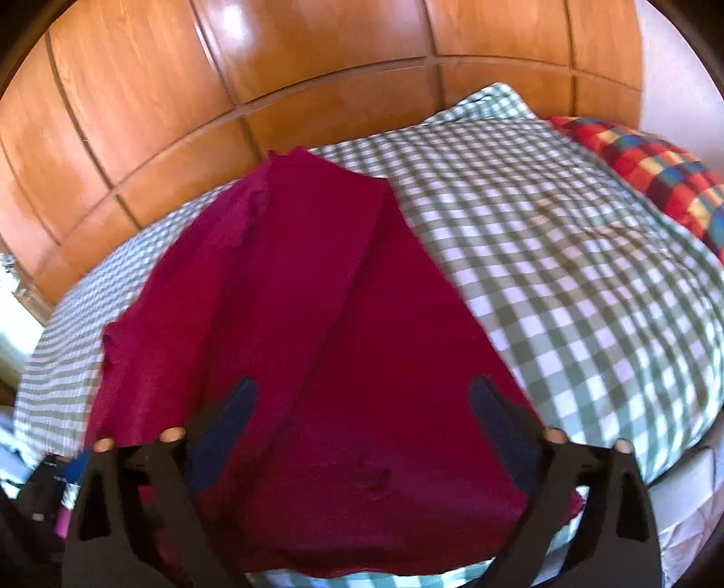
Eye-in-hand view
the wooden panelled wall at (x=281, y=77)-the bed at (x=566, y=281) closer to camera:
bed
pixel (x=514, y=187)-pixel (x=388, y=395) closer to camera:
pixel (x=388, y=395)
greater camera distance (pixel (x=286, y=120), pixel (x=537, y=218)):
pixel (x=286, y=120)
